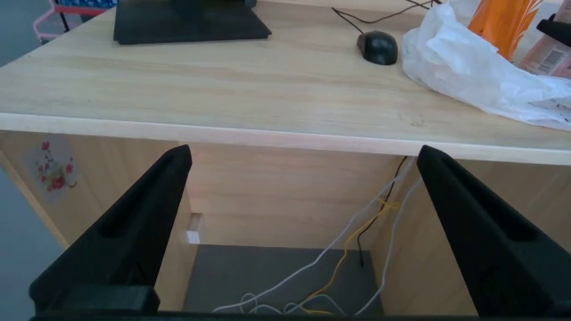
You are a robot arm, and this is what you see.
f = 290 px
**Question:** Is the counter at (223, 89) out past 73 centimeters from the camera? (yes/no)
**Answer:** no

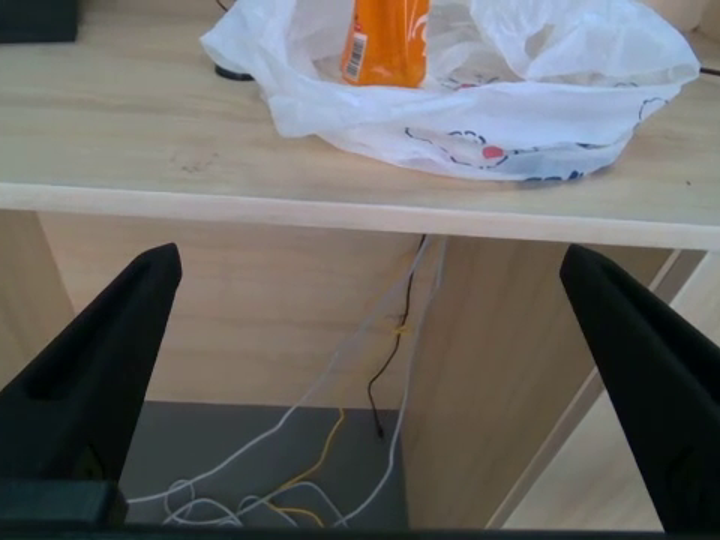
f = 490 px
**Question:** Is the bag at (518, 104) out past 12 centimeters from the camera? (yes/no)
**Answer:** yes

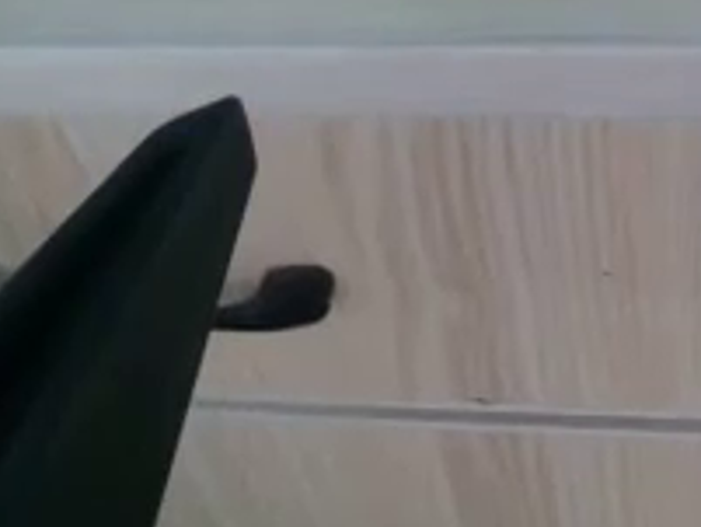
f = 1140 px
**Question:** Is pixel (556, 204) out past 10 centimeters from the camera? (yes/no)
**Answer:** yes

